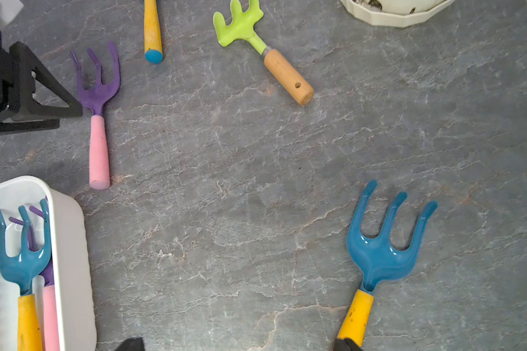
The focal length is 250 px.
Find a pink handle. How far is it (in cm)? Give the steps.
Pixel: (98, 140)
Edges: (99, 115), (99, 189)
Size in pixels = 189 - 115 = 74 px
Real size ≈ 10.4 cm
Distance from the camera = focal length · real size / size in pixels = 250 · 10.4 / 74 = 35.1 cm
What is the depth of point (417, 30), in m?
0.323
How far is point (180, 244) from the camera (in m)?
0.329
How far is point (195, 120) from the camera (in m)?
0.359
